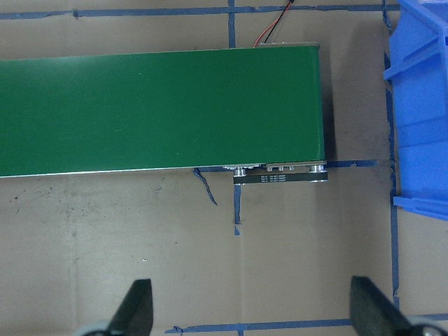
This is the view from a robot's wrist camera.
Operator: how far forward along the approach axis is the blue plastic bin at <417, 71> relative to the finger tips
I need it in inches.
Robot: Looks like 11.1 inches.
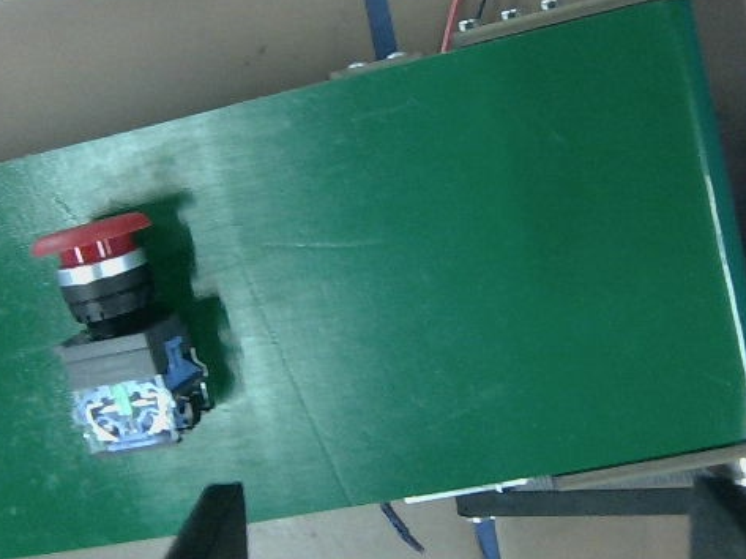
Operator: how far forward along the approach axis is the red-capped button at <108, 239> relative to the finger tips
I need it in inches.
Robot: Looks like 3.8 inches.
